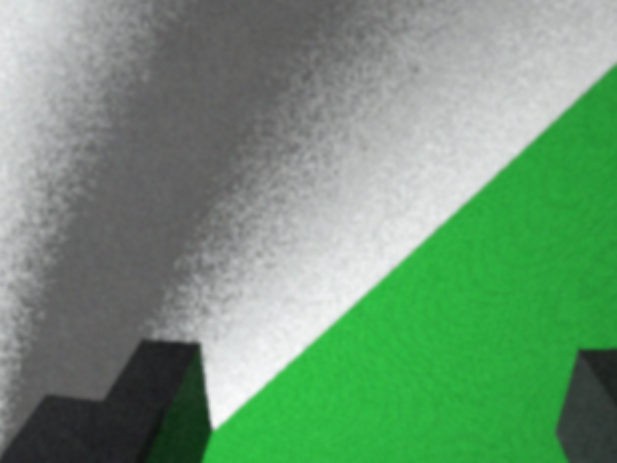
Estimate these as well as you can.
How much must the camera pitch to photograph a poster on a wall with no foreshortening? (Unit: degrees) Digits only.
79
